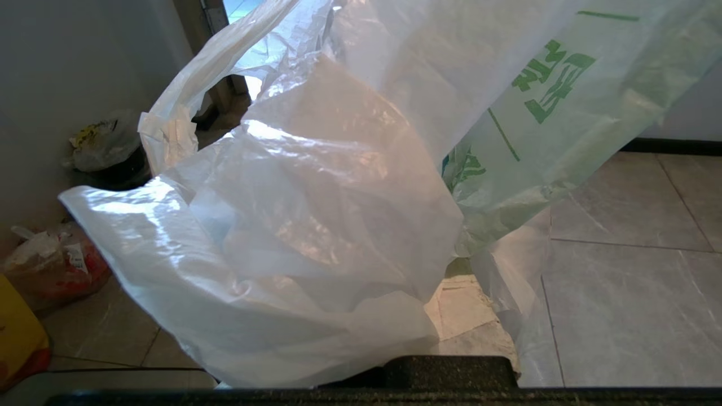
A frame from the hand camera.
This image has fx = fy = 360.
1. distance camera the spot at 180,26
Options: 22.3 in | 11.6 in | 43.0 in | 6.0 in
43.0 in
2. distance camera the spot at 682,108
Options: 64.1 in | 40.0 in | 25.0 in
40.0 in
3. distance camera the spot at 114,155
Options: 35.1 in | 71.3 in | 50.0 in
35.1 in
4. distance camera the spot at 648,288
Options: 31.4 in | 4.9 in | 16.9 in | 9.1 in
31.4 in
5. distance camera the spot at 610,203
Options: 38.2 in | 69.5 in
38.2 in
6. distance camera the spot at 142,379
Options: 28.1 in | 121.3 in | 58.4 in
28.1 in
